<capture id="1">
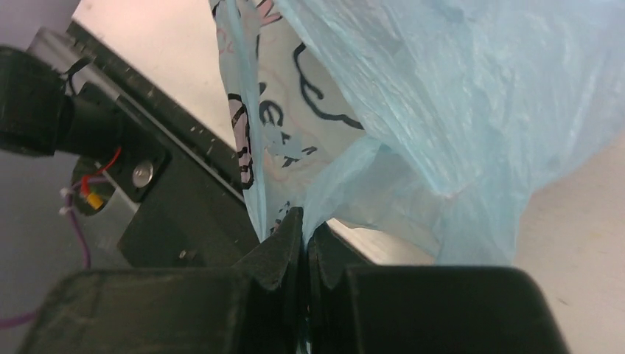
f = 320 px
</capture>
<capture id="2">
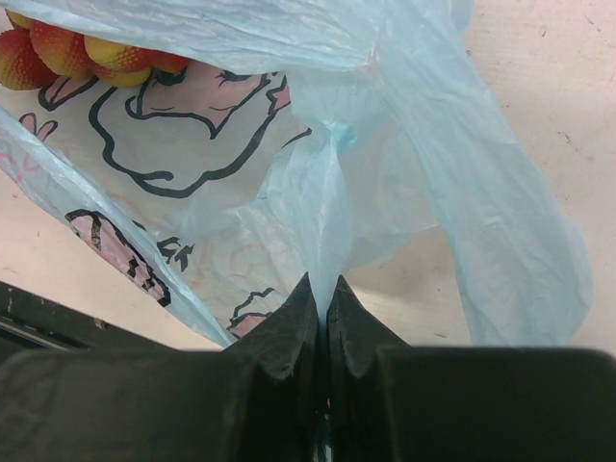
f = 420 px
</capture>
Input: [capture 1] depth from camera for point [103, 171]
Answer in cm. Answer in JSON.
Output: {"answer_cm": 38.1}
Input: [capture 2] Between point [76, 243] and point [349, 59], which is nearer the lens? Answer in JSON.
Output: {"answer": "point [349, 59]"}
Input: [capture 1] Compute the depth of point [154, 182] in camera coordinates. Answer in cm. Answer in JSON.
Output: {"answer_cm": 35.2}
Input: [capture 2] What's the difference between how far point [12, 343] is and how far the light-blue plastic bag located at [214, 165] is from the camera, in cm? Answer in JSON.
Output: {"answer_cm": 5.2}
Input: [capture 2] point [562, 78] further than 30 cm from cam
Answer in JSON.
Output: {"answer": false}
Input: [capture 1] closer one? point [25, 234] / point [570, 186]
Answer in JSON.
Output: {"answer": "point [570, 186]"}
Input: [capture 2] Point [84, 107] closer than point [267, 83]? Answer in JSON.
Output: {"answer": false}
